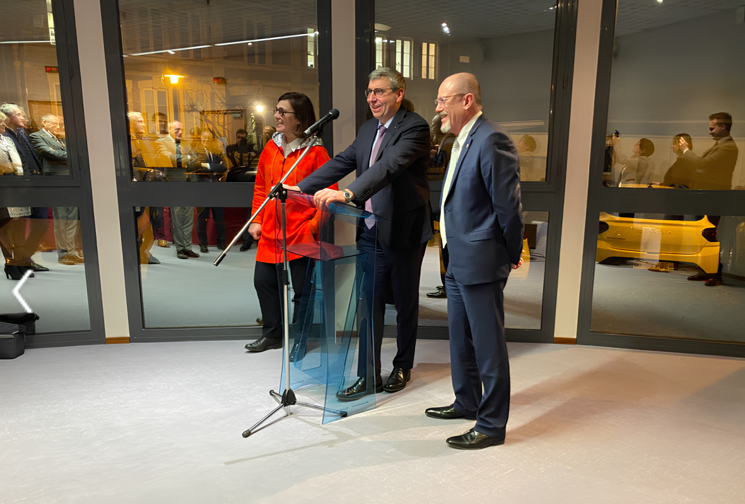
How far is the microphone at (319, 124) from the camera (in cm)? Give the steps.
Edge pixels: (305, 137), (339, 110)
Physical size across the view ≈ 19.9 cm
Apparent size = √((339 - 305)² + (137 - 110)²) = 43 px
Focal length ≈ 500 px
Depth = focal length × physical size / apparent size = 500 × 19.9 / 43 = 231.4 cm
